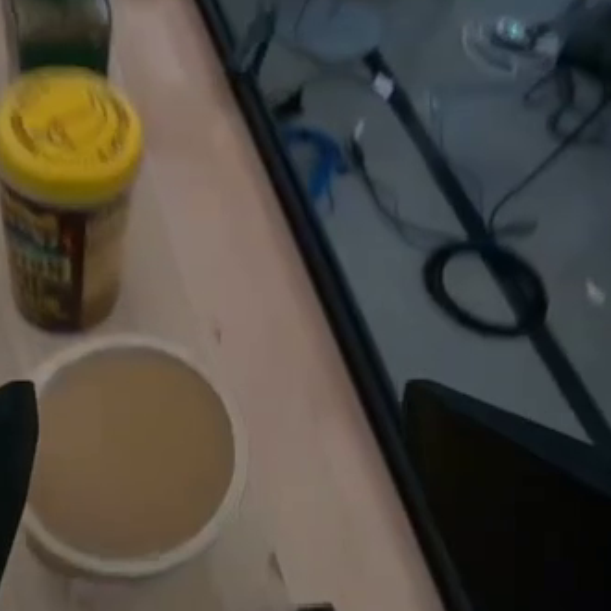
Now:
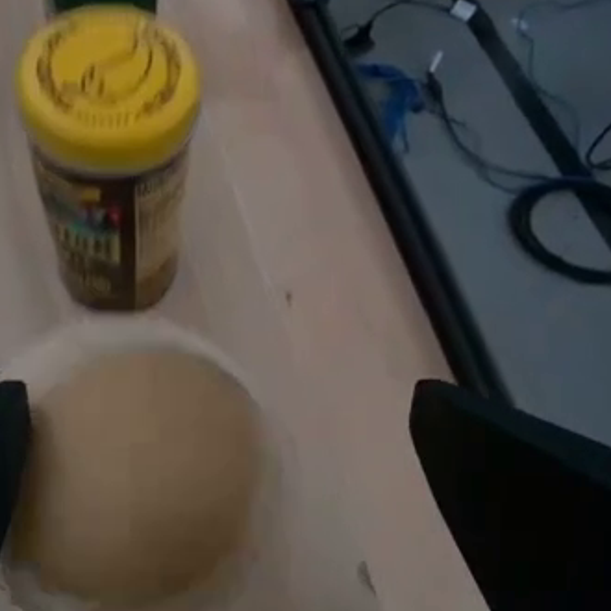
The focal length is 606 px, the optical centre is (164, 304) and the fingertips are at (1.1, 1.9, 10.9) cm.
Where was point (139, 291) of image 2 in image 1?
[85, 310]
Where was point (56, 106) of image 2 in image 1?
[25, 148]
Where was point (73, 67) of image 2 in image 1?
[40, 116]
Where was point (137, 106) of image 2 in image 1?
[93, 152]
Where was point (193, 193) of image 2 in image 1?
[134, 231]
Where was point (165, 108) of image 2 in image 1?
[116, 155]
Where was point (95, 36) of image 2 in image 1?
[58, 91]
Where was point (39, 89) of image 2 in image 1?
[12, 133]
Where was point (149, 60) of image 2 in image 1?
[103, 115]
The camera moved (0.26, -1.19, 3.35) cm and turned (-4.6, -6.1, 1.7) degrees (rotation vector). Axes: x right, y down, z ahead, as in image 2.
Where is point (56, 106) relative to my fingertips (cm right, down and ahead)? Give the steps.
Match in image 1: (25, 148)
Lens distortion: small
Without the rotation = (25, 148) rotated by (4.6, 6.1, -1.7) degrees = (84, 102)
Disparity in x = 84 − 56 = 28 px
Pixels from centre = 84 − 164 = -80 px
Depth = (focal length × move right − pixels from centre × move ahead) / disparity = (606 × 0.26 − (-80) × 3.35) / 28 = (157.56 − (-268)) / 28 = 425.56 / 28 = 15.2 cm
Right of the camera = (x − centre x) × depth / focal length = (56 − 164) × 15.2 / 606 = -2.7 cm
Down from the camera = (y − centre y) × depth / focal length = (106 − 304) × 15.2 / 606 = -5.0 cm
From the fingertips = (right, down, depth) − fingertips = (-2.7, -5.0, 15.2) − (1.1, 1.9, 10.9) = (-3.8, -6.9, 4.3) cm
Would the fingertips close on that exact spot? no
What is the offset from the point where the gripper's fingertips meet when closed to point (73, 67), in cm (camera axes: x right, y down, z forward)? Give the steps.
Match in image 1: (40, 116)
Lens distortion: small
Without the rotation = (40, 116) rotated by (4.6, 6.1, -1.7) degrees = (97, 68)
Disparity in x = 97 − 73 = 24 px
Pixels from centre = 97 − 164 = -67 px
Depth = (focal length × move right − pixels from centre × move ahead) / disparity = (606 × 0.26 − (-67) × 3.35) / 24 = (157.56 − (-224.45)) / 24 = 382.01 / 24 = 15.9 cm
Right of the camera = (x − centre x) × depth / focal length = (73 − 164) × 15.9 / 606 = -2.4 cm
Down from the camera = (y − centre y) × depth / focal length = (67 − 304) × 15.9 / 606 = -6.2 cm
From the fingertips = (right, down, depth) − fingertips = (-2.4, -6.2, 15.9) − (1.1, 1.9, 10.9) = (-3.5, -8.1, 5.0) cm
Would the fingertips close on that exact spot? no
